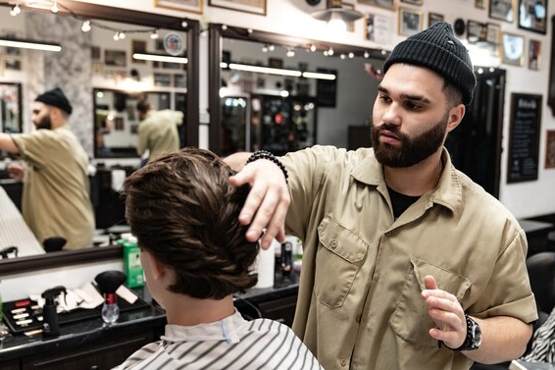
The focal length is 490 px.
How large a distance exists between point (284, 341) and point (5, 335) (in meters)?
1.30

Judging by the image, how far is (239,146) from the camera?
324 cm

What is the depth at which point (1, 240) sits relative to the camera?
2.42 meters

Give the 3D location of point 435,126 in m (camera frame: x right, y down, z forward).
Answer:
(0.41, -0.15, 1.27)

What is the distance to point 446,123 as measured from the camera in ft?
4.29

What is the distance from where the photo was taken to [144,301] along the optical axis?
7.50ft

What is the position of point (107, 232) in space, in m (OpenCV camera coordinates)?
(-0.92, 0.25, 2.68)

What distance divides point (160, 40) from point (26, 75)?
0.87 meters

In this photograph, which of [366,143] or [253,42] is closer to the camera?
[253,42]

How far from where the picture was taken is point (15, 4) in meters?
2.15

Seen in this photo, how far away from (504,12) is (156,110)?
323 cm

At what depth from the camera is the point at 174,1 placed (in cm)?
256

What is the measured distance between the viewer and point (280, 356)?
1123mm

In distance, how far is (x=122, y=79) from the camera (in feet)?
9.84

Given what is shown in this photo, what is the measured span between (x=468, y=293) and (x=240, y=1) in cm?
213

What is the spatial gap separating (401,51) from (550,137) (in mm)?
4508

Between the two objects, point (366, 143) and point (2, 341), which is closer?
point (2, 341)

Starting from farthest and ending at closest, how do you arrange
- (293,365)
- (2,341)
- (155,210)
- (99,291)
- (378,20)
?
(378,20) → (99,291) → (2,341) → (293,365) → (155,210)

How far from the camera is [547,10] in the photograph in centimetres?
478

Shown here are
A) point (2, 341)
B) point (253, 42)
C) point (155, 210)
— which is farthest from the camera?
point (253, 42)

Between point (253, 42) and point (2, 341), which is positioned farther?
point (253, 42)

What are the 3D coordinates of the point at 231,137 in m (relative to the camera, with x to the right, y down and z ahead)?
(-0.29, -0.30, 3.11)

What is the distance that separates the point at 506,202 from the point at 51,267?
3870mm
